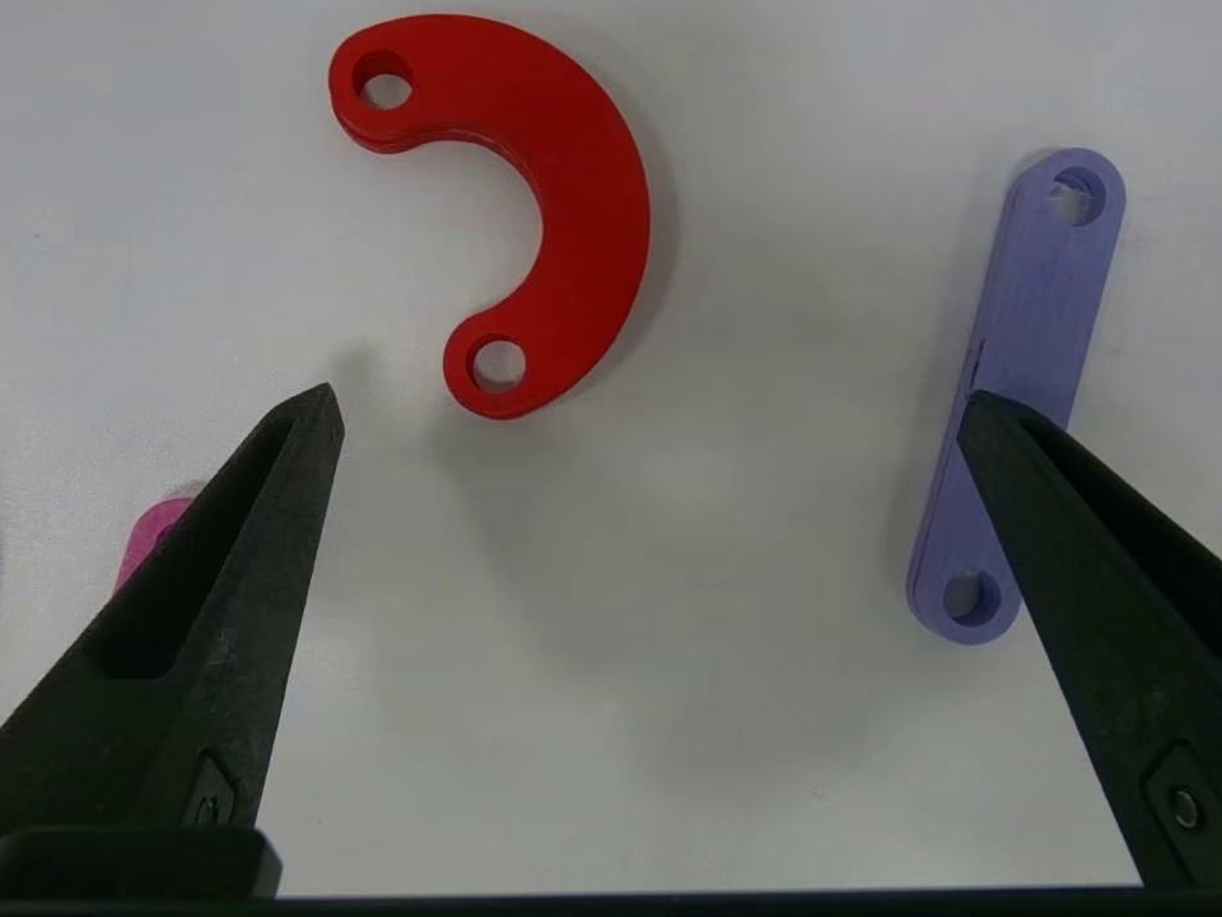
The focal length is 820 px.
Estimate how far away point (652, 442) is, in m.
0.15
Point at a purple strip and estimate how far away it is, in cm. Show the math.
Location: (1053, 246)
Edge pixels: (961, 379), (1070, 408)
Size in pixels = √((1070 - 961)² + (408 - 379)²) = 113 px
Physical size ≈ 2.0 cm
Distance = focal length · physical size / size in pixels = 820 · 2.0 / 113 = 14.5 cm
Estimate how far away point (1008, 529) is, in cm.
10.9
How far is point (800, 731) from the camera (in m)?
0.15
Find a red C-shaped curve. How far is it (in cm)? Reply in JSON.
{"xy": [504, 97], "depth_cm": 13.9}
